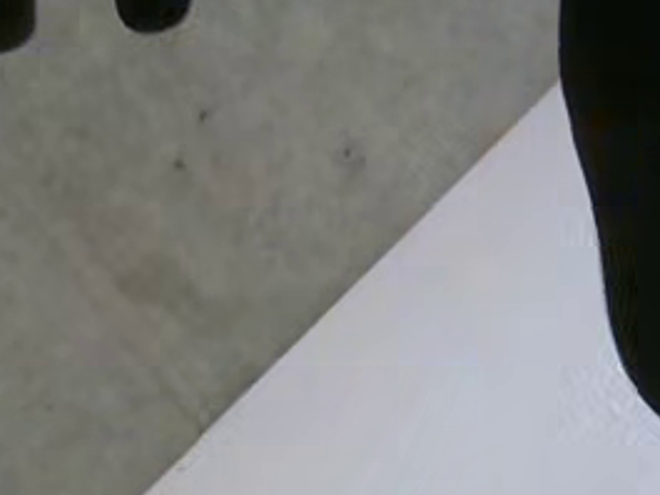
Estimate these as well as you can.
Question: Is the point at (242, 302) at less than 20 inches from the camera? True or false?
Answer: False

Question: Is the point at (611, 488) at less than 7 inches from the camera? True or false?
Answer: False

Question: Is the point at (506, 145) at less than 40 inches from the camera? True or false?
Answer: True

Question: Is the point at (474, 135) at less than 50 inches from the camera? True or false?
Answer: True

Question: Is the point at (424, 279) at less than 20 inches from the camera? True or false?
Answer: False

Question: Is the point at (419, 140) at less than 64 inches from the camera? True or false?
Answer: True

